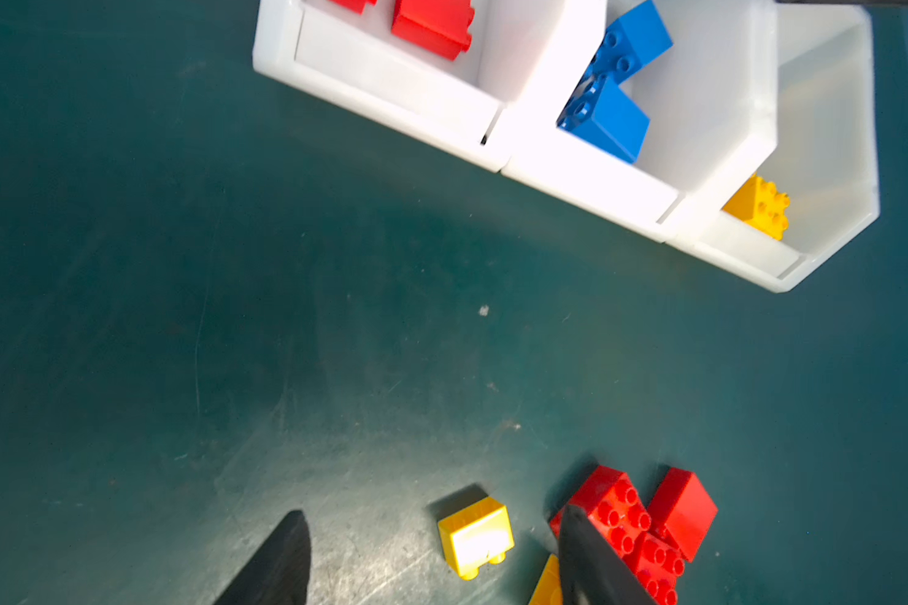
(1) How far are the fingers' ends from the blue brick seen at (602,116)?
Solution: 8.0 in
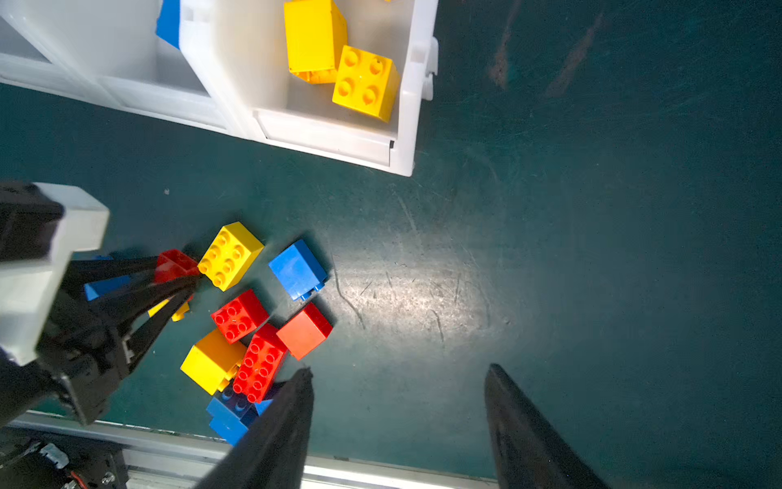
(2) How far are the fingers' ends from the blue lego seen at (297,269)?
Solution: 6.3 in
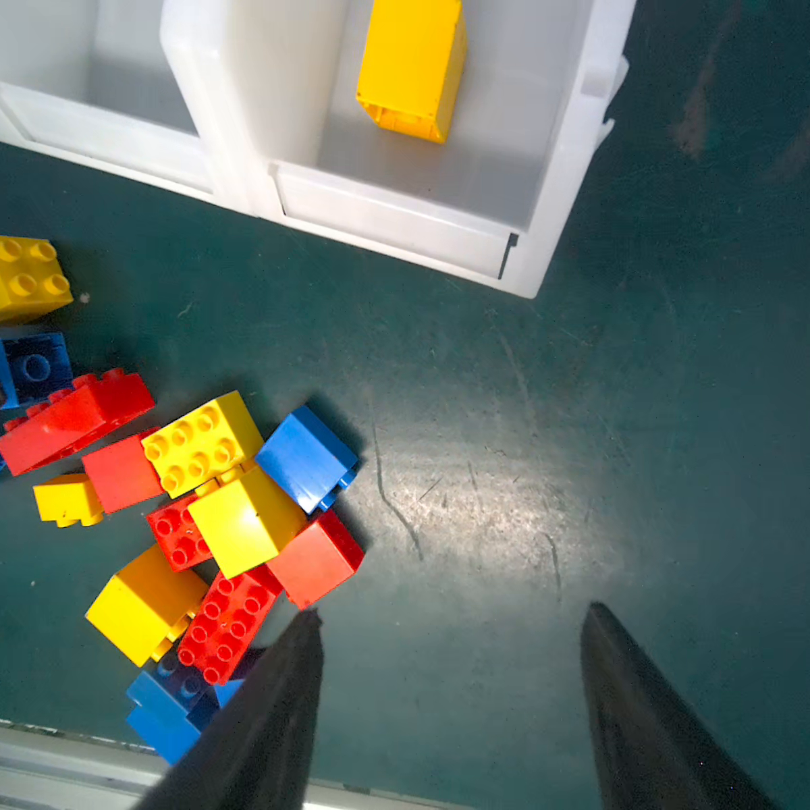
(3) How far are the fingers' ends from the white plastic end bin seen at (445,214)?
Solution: 5.2 in
